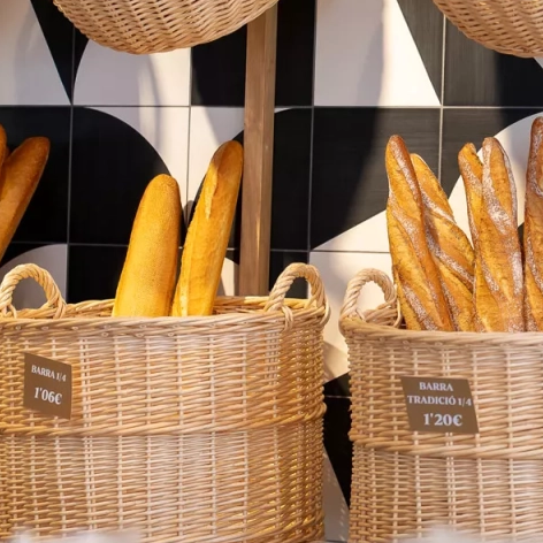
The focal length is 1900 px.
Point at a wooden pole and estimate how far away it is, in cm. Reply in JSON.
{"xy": [258, 155], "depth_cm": 290.8}
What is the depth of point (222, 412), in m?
2.569
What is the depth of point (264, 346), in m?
2.606
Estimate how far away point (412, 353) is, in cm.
247.7
